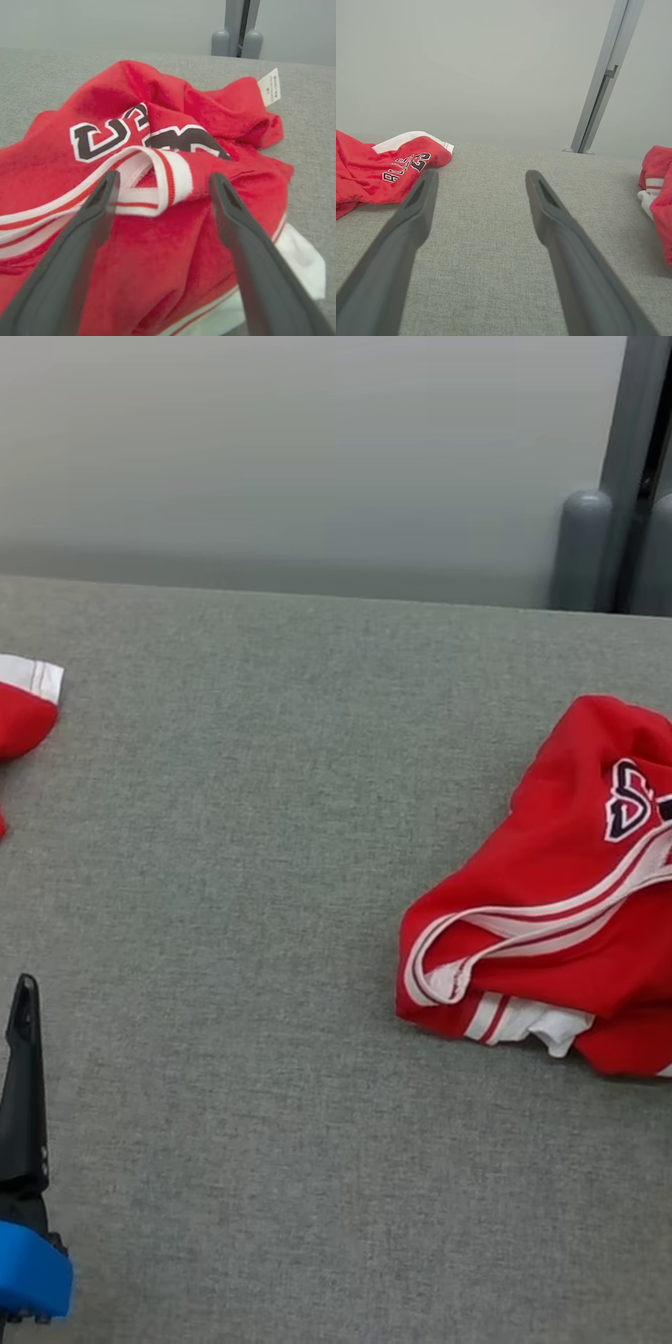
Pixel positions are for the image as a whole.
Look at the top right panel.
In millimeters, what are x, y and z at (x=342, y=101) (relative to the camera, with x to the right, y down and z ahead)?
(-510, -211, 671)

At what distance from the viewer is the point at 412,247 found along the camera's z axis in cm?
7.4

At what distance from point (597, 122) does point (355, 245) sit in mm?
696

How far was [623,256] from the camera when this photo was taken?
236mm

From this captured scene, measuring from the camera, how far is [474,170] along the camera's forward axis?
341 millimetres

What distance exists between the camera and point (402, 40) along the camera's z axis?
58.6 centimetres

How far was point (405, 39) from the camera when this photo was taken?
0.58m

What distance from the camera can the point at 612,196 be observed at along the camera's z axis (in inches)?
12.74

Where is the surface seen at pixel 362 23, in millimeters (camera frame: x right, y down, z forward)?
(-378, -387, 561)

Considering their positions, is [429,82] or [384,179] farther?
[429,82]

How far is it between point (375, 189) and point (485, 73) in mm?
490

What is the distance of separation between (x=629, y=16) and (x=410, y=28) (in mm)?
559

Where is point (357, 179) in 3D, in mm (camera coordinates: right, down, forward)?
(-168, 14, 250)

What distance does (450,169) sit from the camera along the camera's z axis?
1.098ft

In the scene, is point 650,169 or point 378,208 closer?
point 378,208

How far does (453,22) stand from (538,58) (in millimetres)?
243

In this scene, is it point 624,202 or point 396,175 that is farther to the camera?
point 624,202

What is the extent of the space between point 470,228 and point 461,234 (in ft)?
0.04

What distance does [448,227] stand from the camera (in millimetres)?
238

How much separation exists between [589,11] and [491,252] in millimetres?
619

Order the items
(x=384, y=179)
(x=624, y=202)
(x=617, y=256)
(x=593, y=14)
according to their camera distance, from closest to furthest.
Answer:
(x=617, y=256) < (x=384, y=179) < (x=624, y=202) < (x=593, y=14)

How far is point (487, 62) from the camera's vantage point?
2.029 ft

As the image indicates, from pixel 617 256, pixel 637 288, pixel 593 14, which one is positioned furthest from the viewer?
pixel 593 14
